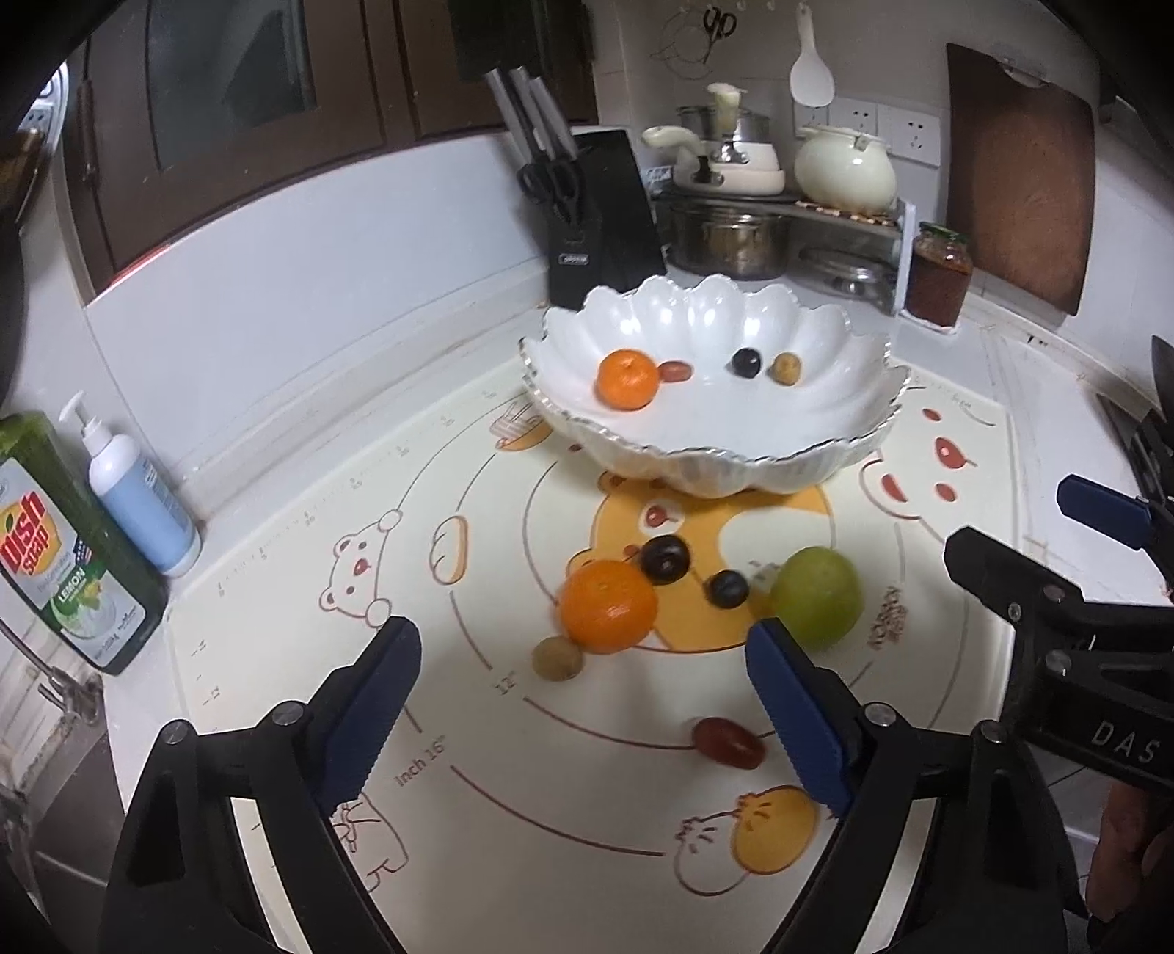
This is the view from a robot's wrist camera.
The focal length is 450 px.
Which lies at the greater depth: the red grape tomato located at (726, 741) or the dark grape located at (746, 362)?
the dark grape
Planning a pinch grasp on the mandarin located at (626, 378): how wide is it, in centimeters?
4.8 centimeters
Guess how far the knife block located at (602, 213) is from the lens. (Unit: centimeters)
44.3 centimeters
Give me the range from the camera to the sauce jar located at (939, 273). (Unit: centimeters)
40.7 centimeters
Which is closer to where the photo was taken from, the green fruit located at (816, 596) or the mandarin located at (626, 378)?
the green fruit
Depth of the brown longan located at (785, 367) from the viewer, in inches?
13.4 inches
